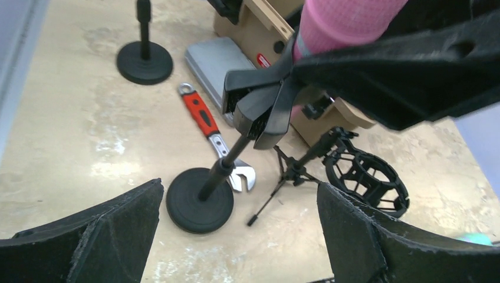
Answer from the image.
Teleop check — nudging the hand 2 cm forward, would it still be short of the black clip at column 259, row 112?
Yes.
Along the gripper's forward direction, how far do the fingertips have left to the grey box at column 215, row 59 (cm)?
Approx. 40 cm.
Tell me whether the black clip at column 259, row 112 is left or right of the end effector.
Right, I think.
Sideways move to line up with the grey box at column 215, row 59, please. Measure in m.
About 0.07 m to the left, I think.
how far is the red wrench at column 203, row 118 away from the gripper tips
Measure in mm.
About 361 mm from the red wrench at column 203, row 118.
